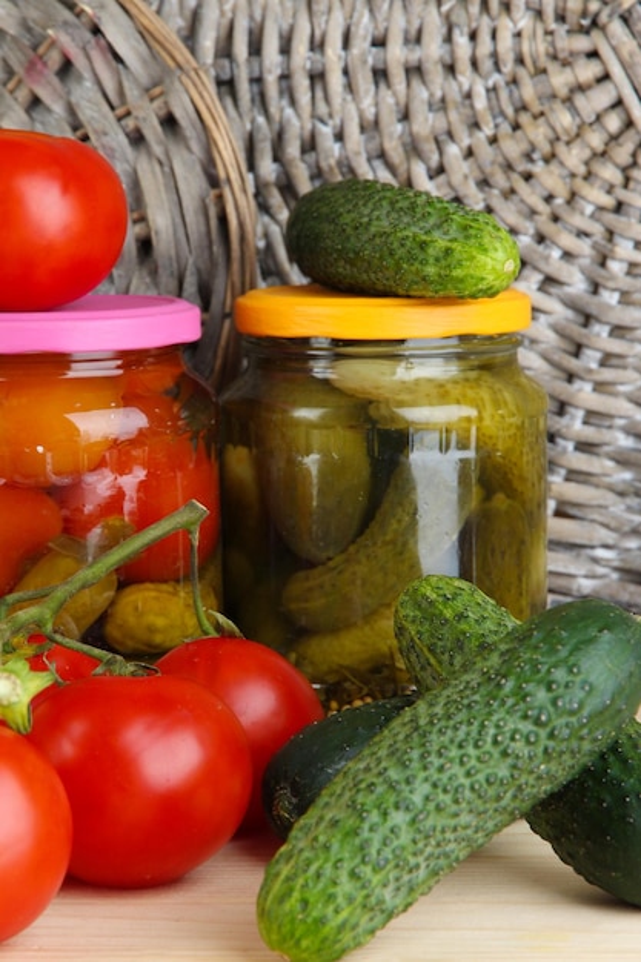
Between the glass jar of pickles seen at (375, 469) and the ripe tomato seen at (145, 775), the greater distance from the camera belongs to the glass jar of pickles.
Between the surface at (497, 661) and the yellow plastic jar lid seen at (375, 315), the greater distance from the camera belongs to the yellow plastic jar lid seen at (375, 315).
The photo places the dark green cucumber seen at (400, 242) at a depth of 615mm.
The surface at (371, 225) is at a depth of 622mm.
As the crow flies, the dark green cucumber seen at (400, 242) to the surface at (606, 60) is 130mm.
In this image, the depth of the surface at (544, 96) is roughly 707mm.
Measured from the camera, the surface at (606, 60) is 702mm away.
